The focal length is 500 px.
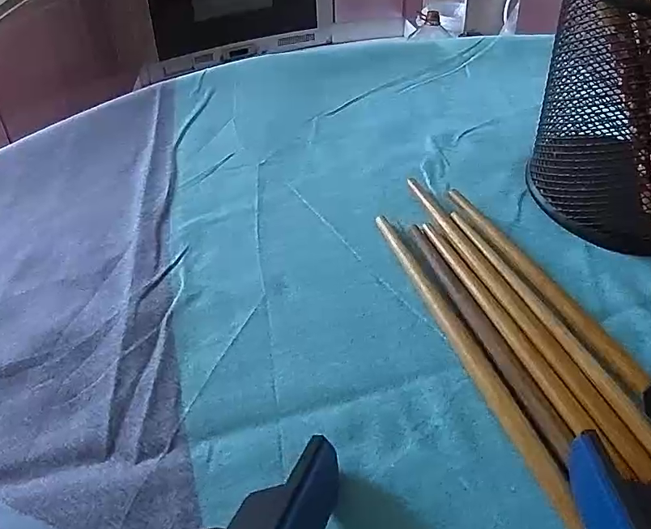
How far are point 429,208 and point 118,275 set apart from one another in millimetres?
123

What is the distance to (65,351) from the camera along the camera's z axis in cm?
16.0

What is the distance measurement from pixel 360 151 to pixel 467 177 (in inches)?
1.98

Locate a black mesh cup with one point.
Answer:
(650, 135)

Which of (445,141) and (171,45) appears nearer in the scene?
(445,141)

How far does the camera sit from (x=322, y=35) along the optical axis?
85.96 inches

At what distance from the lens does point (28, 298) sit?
18.1cm

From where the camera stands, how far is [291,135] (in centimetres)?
23.6

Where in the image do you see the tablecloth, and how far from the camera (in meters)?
[83,297], 0.177 meters

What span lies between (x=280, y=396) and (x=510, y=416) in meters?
0.065

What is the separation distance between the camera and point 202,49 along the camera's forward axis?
211.9 centimetres

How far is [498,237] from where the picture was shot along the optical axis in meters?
0.172

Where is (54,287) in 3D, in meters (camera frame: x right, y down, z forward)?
(-0.113, 0.006, 0.183)

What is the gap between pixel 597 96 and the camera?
5.53 inches

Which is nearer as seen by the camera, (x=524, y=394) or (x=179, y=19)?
(x=524, y=394)

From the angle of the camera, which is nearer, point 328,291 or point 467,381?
point 467,381

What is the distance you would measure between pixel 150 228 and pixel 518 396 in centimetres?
15.5

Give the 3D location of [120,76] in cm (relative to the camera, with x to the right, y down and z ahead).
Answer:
(-86.7, -75.6, 180.5)

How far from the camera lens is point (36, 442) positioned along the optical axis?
0.136 m
